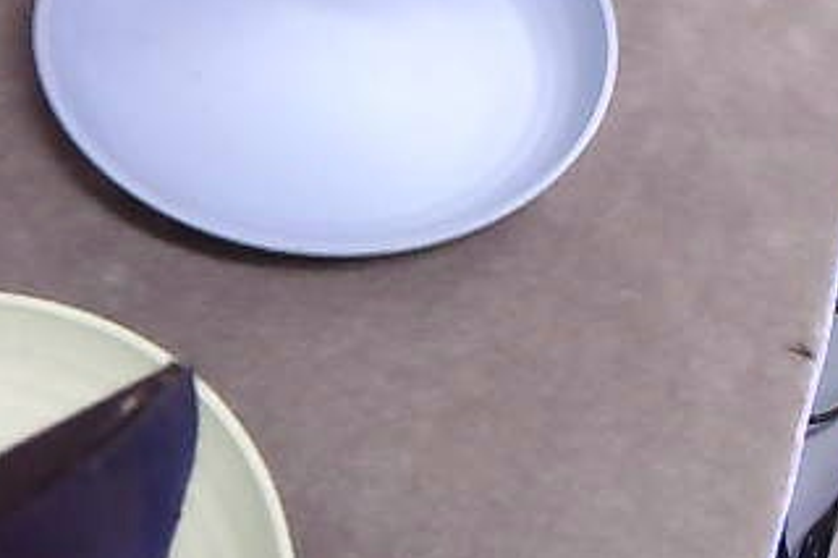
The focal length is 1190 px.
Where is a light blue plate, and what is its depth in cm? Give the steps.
Pixel: (312, 69)
Edges: (35, 43), (616, 43)
Apparent size = 616 - 35 = 581 px
Physical size ≈ 20.3 cm
Distance = focal length × physical size / apparent size = 1190 × 20.3 / 581 = 41.6 cm
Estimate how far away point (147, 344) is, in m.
0.330
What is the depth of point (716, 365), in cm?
39.1
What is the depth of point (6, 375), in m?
0.331
